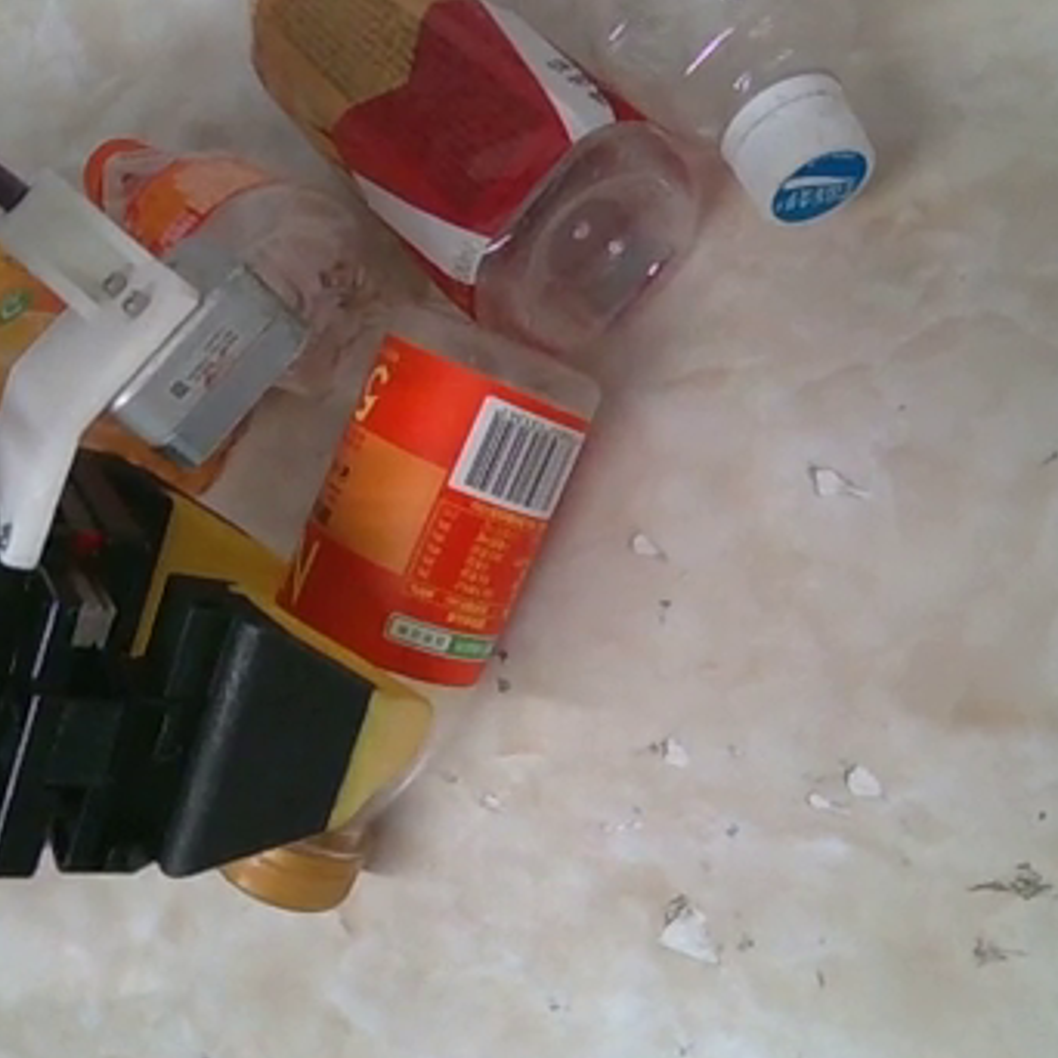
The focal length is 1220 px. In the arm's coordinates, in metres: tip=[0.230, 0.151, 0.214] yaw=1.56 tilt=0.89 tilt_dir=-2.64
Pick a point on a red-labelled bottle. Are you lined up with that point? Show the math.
Red-labelled bottle: pixel (431, 91)
Where the gripper would land if lowered straight down: (1021, 872)
Gap right in the image ≈ -0.108 m
Gap up in the image ≈ 0.191 m
Image right, in the arm's axes = (cos(yaw), sin(yaw)) = (cos(1.56), sin(1.56)) = (0.011, 1.000)
Image up, in the arm's axes = (-sin(yaw), cos(yaw)) = (-1.000, 0.011)
Move = gap right · image right + gap up · image up = -0.108 · (0.011, 1.000) + 0.191 · (-1.000, 0.011) = (-0.192, -0.106) m
Goal = tip + move = (0.230, 0.151) + (-0.192, -0.106) = (0.038, 0.045) m
Length of the move = √((-0.192)² + (-0.106)²) = 0.219 m
Lined up (within 0.02 m)? 0.219 ≥ 0.02, so no
